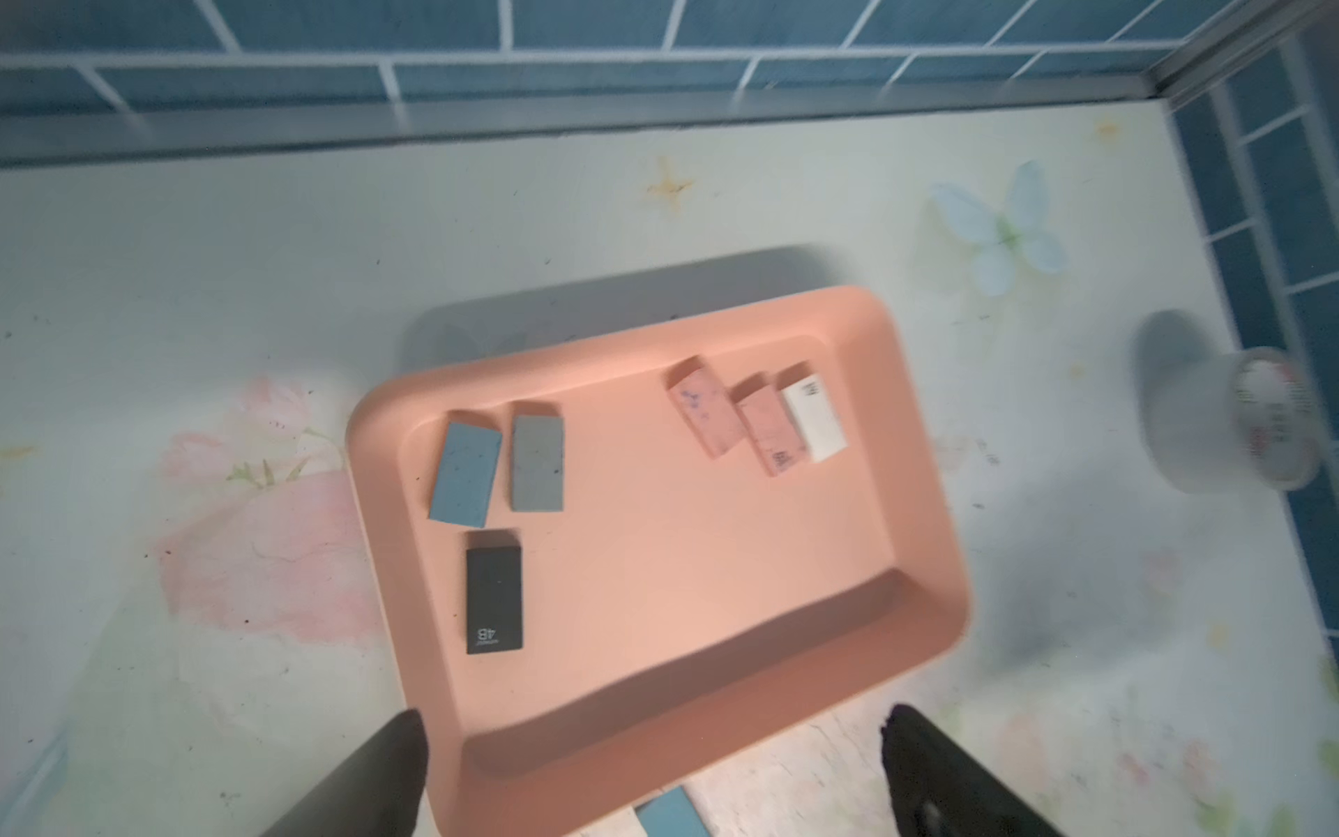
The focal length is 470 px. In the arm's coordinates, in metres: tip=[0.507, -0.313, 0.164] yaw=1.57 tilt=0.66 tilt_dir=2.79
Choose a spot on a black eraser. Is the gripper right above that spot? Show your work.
Black eraser: at (490, 565)
Spot straight below the gripper: (577, 599)
Gap right in the picture ≈ -0.042 m
Gap up in the picture ≈ 0.017 m
Picture right, in the arm's axes = (cos(yaw), sin(yaw)) = (cos(1.57), sin(1.57)) = (0.001, 1.000)
Picture up, in the arm's axes = (-sin(yaw), cos(yaw)) = (-1.000, 0.001)
Move = gap right * picture right + gap up * picture up = -0.042 * (0.001, 1.000) + 0.017 * (-1.000, 0.001) = (-0.017, -0.042) m
Goal = tip + move = (0.507, -0.313) + (-0.017, -0.042) = (0.490, -0.355) m
Length of the move = sqrt((-0.017)^2 + (-0.042)^2) = 0.045 m
Lined up (within 0.02 m)? 0.045 >= 0.02, so no
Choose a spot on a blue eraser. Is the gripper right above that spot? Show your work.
Blue eraser: at (471, 448)
Spot straight below the gripper: (577, 599)
Gap right in the picture ≈ -0.053 m
Gap up in the picture ≈ 0.068 m
Picture right, in the arm's axes = (cos(yaw), sin(yaw)) = (cos(1.57), sin(1.57)) = (0.001, 1.000)
Picture up, in the arm's axes = (-sin(yaw), cos(yaw)) = (-1.000, 0.001)
Move = gap right * picture right + gap up * picture up = -0.053 * (0.001, 1.000) + 0.068 * (-1.000, 0.001) = (-0.068, -0.053) m
Goal = tip + move = (0.507, -0.313) + (-0.068, -0.053) = (0.439, -0.366) m
Length of the move = sqrt((-0.068)^2 + (-0.053)^2) = 0.086 m
Lined up (within 0.02 m)? 0.086 >= 0.02, so no
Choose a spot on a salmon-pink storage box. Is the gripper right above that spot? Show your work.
Salmon-pink storage box: at (732, 594)
Spot straight below the gripper: (577, 599)
Gap right in the picture ≈ 0.084 m
Gap up in the picture ≈ -0.002 m
Picture right, in the arm's axes = (cos(yaw), sin(yaw)) = (cos(1.57), sin(1.57)) = (0.001, 1.000)
Picture up, in the arm's axes = (-sin(yaw), cos(yaw)) = (-1.000, 0.001)
Move = gap right * picture right + gap up * picture up = 0.084 * (0.001, 1.000) + (-0.002) * (-1.000, 0.001) = (0.002, 0.084) m
Goal = tip + move = (0.507, -0.313) + (0.002, 0.084) = (0.509, -0.229) m
Length of the move = sqrt(0.002^2 + 0.084^2) = 0.084 m
Lined up (within 0.02 m)? 0.084 >= 0.02, so no
